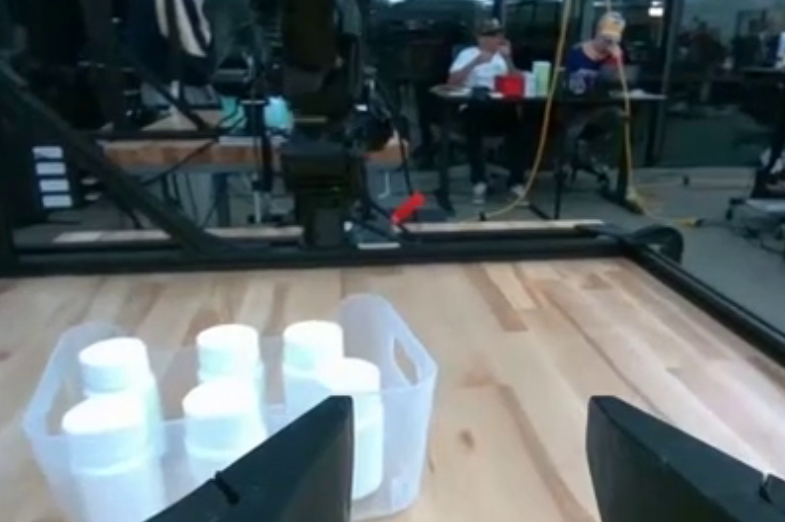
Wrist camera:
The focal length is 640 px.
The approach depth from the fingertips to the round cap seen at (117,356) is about 17 centimetres.
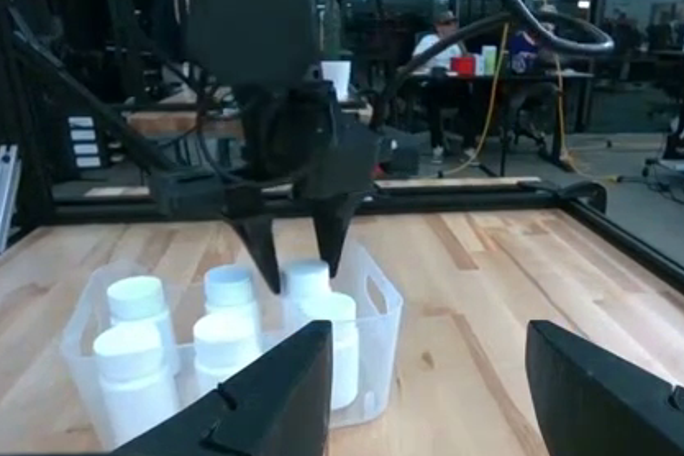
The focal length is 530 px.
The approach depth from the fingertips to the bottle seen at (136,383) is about 15 centimetres.
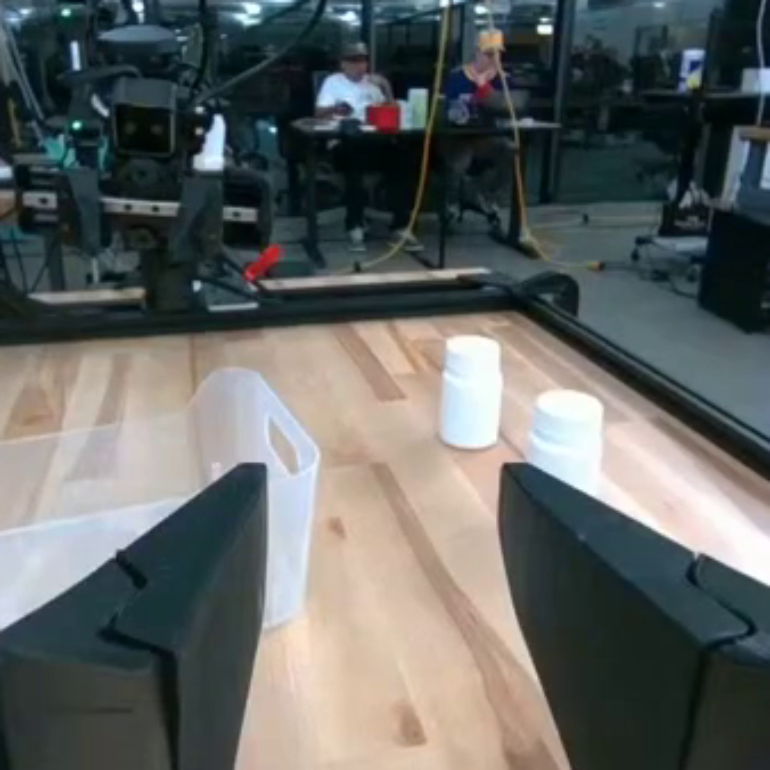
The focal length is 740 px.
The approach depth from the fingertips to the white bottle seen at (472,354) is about 37 centimetres.
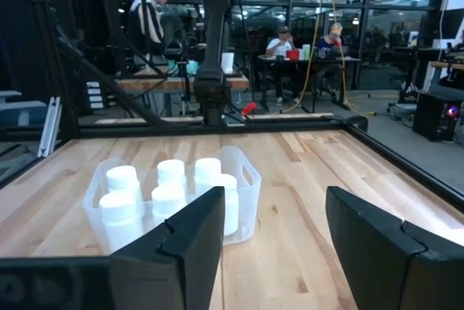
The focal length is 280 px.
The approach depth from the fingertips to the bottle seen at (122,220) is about 15 centimetres.
